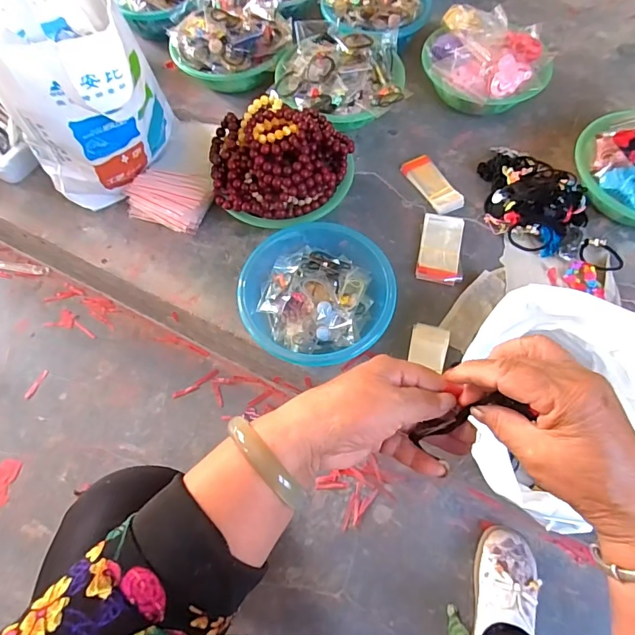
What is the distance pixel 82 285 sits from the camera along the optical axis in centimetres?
96.4

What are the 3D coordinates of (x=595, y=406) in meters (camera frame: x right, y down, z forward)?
(0.151, 0.048, 0.237)

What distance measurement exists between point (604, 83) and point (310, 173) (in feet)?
2.354

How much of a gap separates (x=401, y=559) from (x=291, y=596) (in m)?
0.188

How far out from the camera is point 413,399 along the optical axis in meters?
0.282

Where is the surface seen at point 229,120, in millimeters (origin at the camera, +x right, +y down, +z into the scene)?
(-143, -320, 708)

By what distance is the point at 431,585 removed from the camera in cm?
70.3

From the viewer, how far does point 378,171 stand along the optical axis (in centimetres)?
81.6

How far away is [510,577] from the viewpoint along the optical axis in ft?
2.147

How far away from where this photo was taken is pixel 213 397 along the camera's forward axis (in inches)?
33.02

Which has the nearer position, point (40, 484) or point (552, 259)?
point (552, 259)

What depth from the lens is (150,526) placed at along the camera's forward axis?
26.2 centimetres

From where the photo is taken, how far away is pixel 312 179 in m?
0.670

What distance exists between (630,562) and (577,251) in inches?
23.51

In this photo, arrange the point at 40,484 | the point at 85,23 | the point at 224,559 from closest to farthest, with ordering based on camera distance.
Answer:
the point at 224,559, the point at 85,23, the point at 40,484

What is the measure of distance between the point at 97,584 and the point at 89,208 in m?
0.702

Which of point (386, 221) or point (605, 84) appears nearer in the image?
point (386, 221)

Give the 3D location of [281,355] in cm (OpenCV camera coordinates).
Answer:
(-5.0, 5.3, 61.3)

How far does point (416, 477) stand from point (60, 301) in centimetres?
81.0

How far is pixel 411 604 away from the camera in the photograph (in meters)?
0.694

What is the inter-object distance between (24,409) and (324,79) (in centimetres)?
83.6

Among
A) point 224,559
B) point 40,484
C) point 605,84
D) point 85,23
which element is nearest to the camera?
point 224,559

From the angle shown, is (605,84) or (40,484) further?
(605,84)
